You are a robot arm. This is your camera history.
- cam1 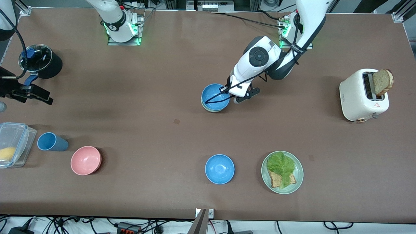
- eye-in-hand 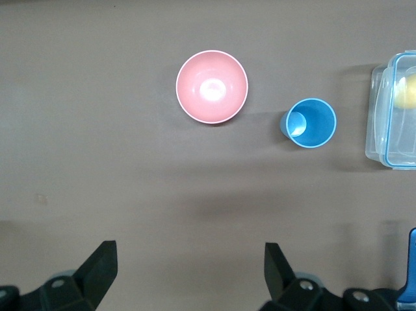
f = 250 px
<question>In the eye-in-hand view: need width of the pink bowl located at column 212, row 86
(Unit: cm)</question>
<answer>13.8</answer>
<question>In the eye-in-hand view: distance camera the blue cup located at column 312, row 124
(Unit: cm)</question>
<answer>49.5</answer>
